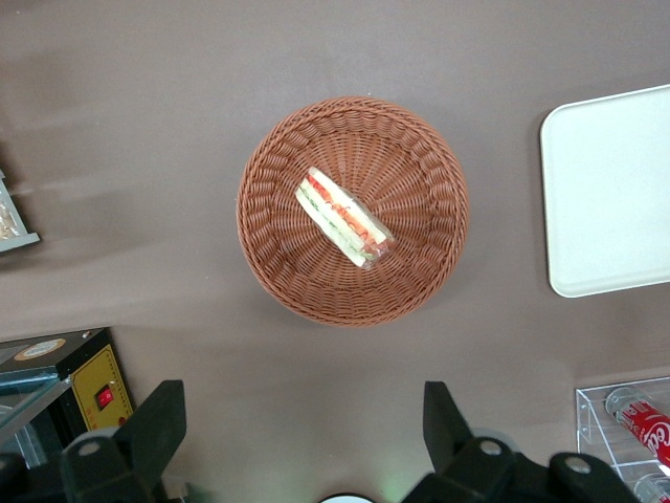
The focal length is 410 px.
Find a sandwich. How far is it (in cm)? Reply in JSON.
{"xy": [343, 216], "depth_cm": 47.1}
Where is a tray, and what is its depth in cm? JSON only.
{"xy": [606, 198], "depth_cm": 54.8}
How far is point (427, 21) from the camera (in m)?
0.502
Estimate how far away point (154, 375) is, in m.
0.639
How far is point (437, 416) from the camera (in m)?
0.125
